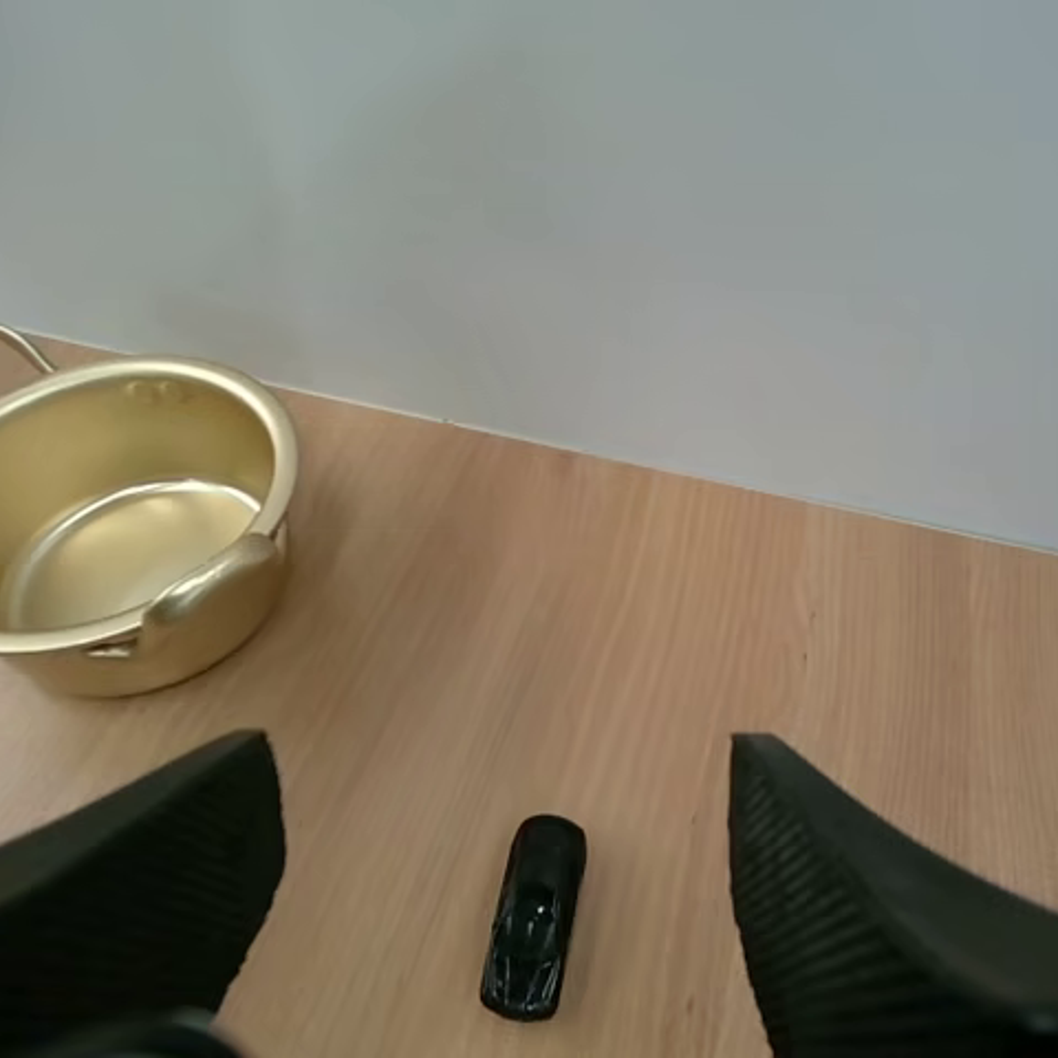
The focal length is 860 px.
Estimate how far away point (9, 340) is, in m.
0.512
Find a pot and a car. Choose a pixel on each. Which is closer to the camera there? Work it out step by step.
Pot: at (91, 525), depth ≈ 40.9 cm
Car: at (532, 915), depth ≈ 29.5 cm
Compare the depths: 29.5 < 40.9
Closer to the camera: car
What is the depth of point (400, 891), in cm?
31.7
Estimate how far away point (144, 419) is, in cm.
40.2
